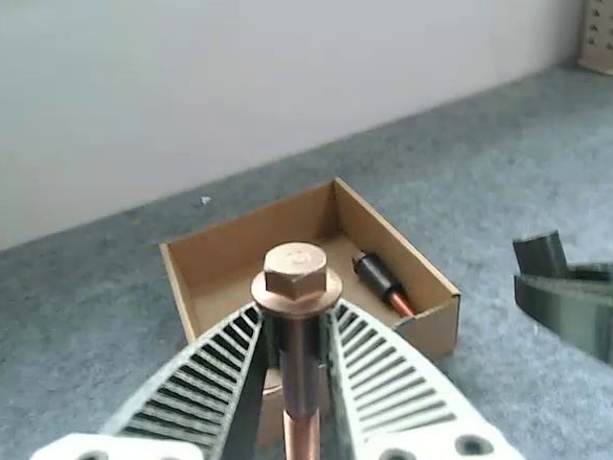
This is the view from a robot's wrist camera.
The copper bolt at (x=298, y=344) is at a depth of 12.0 cm.
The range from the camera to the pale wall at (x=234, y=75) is 46.7 cm.
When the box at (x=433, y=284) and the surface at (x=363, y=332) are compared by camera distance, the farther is the box at (x=433, y=284).
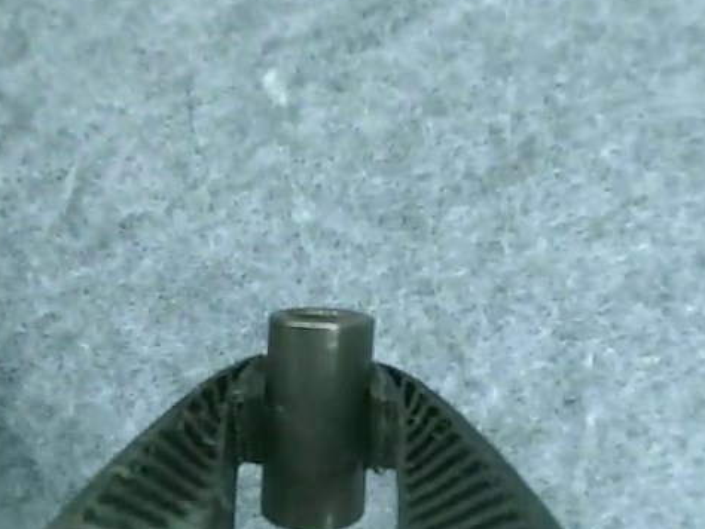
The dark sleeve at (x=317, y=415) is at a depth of 11.3 cm.
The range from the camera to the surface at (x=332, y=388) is 11.3 cm.
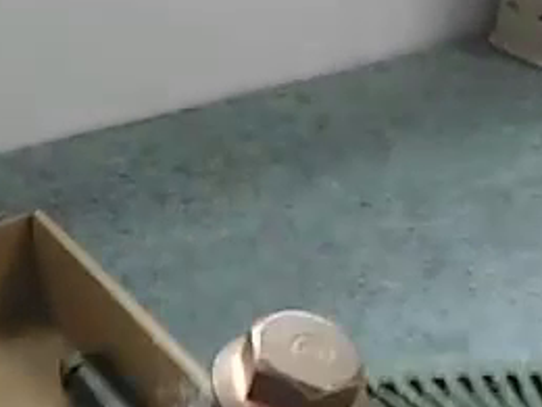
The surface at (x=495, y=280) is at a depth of 45.4 cm.
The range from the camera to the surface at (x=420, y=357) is 40.2 cm.
